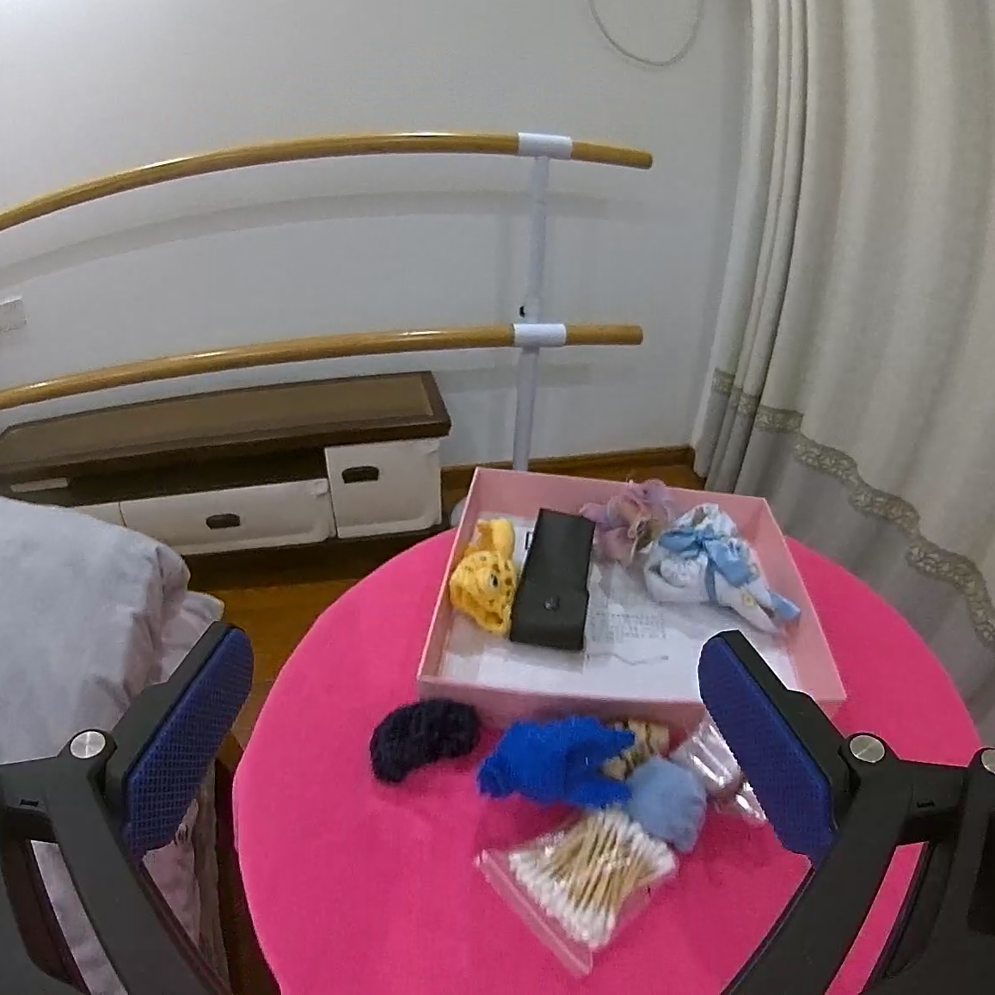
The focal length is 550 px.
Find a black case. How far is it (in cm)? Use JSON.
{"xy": [554, 579], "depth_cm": 44.2}
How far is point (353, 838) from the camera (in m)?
0.283
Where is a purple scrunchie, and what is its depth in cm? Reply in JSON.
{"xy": [627, 518], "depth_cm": 47.5}
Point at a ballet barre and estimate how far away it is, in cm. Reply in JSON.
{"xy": [299, 150], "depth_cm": 99.8}
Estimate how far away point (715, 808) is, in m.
0.286
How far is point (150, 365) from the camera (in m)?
1.128
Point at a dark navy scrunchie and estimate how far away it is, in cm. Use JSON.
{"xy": [425, 738], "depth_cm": 33.2}
